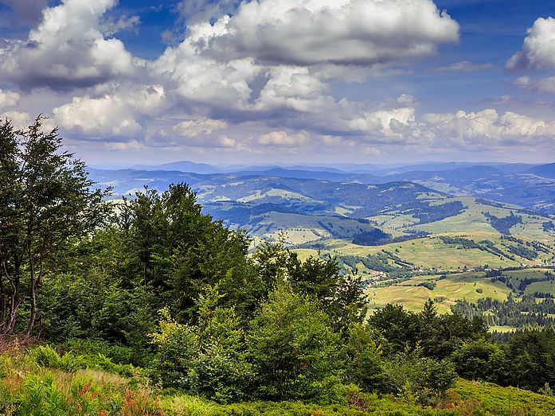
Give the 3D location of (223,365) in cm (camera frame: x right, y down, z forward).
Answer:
(-266, 775, 1877)

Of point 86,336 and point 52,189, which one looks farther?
point 86,336

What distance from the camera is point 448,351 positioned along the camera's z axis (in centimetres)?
7386

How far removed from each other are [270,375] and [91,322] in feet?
54.2

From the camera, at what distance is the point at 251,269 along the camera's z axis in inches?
1781

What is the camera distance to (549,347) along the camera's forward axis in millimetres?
71500

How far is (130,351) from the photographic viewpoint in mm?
26417

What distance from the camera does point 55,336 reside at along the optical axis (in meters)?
26.8

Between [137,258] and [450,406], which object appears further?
[137,258]

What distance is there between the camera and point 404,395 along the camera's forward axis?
26413mm

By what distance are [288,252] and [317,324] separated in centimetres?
3153

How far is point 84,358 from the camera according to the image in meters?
20.5

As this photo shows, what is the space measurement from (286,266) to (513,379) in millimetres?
44569

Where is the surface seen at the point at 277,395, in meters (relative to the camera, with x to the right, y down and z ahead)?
(-0.01, 9.44, 19.17)

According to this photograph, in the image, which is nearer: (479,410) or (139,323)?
(479,410)

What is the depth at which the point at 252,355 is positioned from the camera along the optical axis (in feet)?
65.1

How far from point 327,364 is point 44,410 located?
14762mm

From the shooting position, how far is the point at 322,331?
2074 centimetres

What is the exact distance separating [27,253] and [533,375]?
7562 cm

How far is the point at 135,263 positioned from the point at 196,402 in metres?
27.1

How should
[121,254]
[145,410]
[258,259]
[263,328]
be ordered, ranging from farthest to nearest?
[258,259], [121,254], [263,328], [145,410]

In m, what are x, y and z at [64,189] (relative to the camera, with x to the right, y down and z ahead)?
(-13.04, -1.07, 23.76)

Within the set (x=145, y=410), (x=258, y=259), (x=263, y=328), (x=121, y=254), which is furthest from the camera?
(x=258, y=259)
